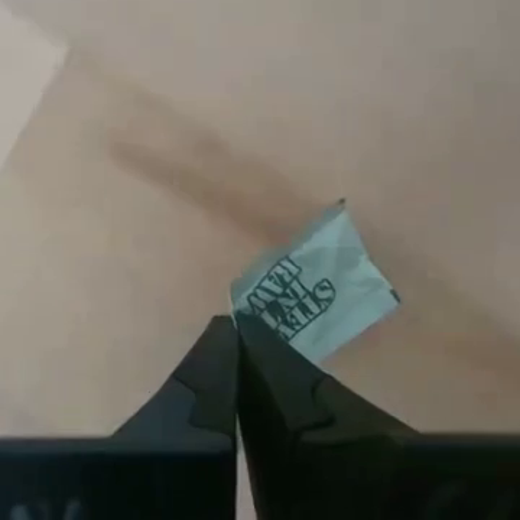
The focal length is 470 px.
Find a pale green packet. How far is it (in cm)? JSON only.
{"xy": [314, 286], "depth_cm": 12.0}
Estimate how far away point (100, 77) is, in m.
0.13
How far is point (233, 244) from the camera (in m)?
0.13
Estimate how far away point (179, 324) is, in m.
0.14
